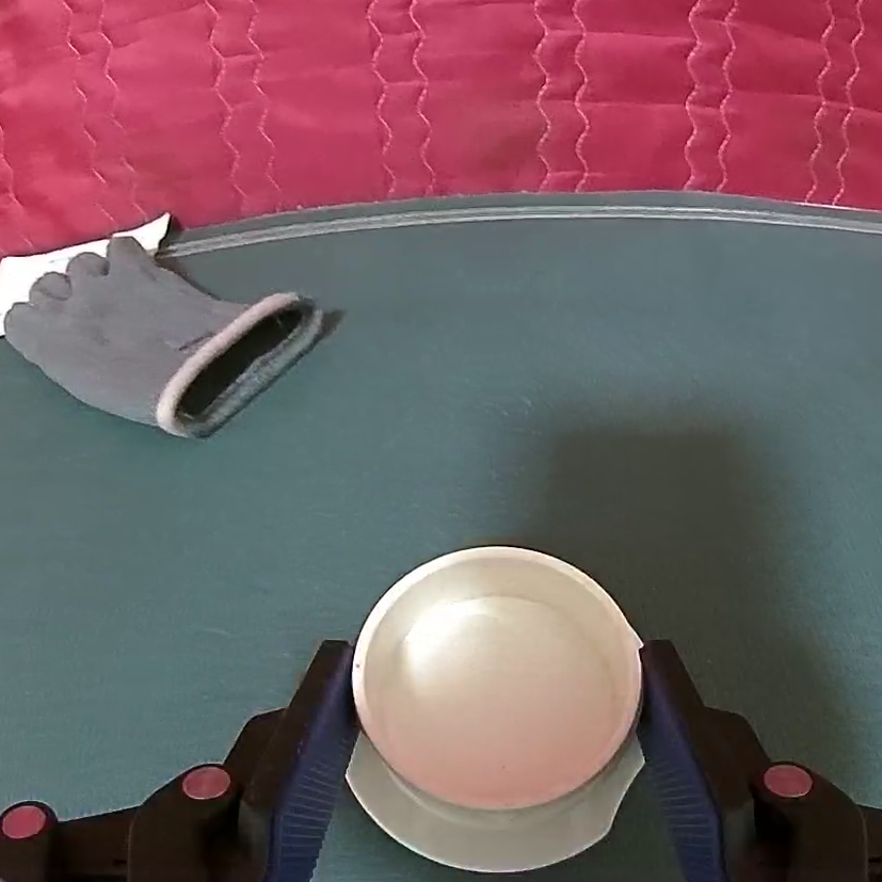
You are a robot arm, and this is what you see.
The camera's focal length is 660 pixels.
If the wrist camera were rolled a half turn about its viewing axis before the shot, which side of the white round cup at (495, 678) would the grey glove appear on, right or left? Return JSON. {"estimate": "right"}
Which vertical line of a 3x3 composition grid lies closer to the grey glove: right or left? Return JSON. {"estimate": "left"}
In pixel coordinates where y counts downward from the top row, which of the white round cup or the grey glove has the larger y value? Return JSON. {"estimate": "the white round cup"}
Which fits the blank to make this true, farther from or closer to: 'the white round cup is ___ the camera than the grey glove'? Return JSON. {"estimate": "closer to"}
